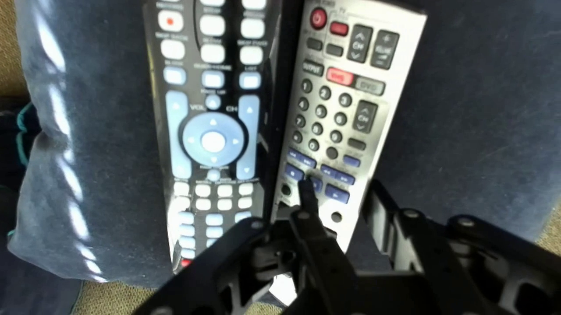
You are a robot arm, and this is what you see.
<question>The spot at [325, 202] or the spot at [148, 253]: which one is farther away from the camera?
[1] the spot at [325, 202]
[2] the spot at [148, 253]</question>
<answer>2</answer>
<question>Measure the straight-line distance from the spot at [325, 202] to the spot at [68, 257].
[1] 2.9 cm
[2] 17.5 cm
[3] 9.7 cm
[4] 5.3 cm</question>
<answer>2</answer>
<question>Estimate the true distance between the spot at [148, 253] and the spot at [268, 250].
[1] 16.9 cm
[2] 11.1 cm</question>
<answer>2</answer>
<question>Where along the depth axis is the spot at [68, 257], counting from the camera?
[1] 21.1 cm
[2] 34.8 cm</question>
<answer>1</answer>
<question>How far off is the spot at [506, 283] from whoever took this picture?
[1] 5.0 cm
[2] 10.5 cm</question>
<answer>2</answer>
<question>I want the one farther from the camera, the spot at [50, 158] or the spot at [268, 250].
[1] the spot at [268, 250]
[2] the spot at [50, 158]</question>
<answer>2</answer>
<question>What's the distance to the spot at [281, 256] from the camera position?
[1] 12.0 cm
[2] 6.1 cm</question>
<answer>1</answer>
